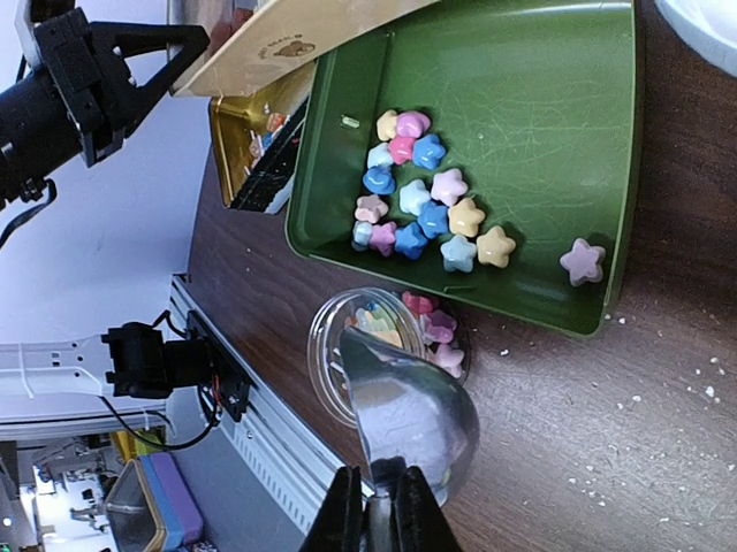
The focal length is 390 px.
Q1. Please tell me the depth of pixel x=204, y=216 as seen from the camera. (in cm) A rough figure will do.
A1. 53

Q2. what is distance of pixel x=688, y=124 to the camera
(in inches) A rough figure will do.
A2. 6

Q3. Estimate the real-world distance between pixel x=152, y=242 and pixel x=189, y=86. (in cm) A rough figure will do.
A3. 49

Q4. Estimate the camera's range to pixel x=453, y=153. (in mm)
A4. 242

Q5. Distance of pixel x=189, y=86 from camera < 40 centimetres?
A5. Yes.

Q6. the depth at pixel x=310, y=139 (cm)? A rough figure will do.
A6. 24

